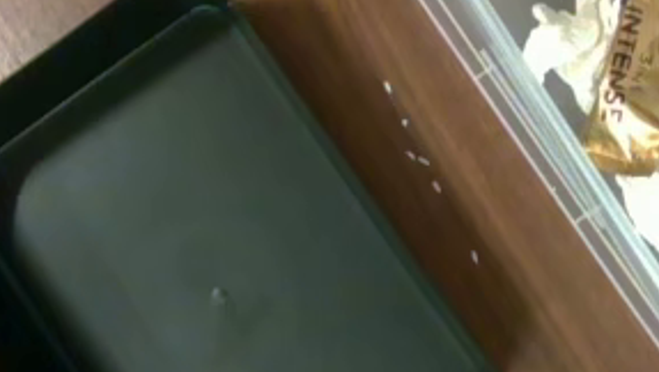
Distance from camera to the point at column 109, row 366 minus distance to the brown stick scrap near column 641, row 8: what is it in centimeters? Answer: about 7.1 centimeters
How far back from the lens is the point at column 483, row 152 in centimeters? Answer: about 36.2 centimeters
Is the point at column 648, row 155 nearer to the camera than the black rectangular tray near column 216, row 306, or the other way round? Answer: the point at column 648, row 155
Compute the depth of the point at column 28, row 155 in camera coordinates. Give it in centimeters. Answer: about 39.3 centimeters
how far away is the point at column 494, row 189 from the camera in this shot
Give it in centimeters. Answer: about 36.2 centimeters
